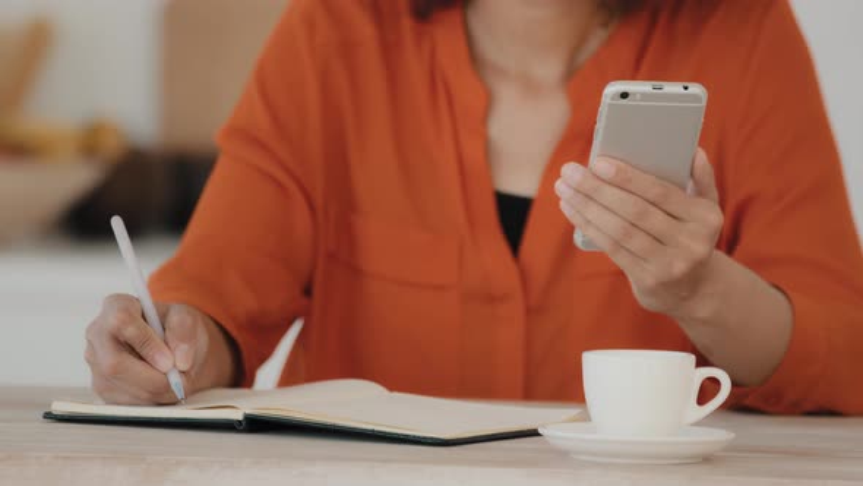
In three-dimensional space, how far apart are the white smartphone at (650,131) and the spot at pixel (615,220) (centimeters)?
7.5 cm.

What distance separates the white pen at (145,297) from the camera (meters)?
1.393 m.

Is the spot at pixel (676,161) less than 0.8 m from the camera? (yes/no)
No.

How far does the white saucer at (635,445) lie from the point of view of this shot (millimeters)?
1111 mm.

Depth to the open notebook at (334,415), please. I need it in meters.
1.246 m.

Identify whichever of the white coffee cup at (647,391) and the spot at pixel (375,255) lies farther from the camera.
The spot at pixel (375,255).

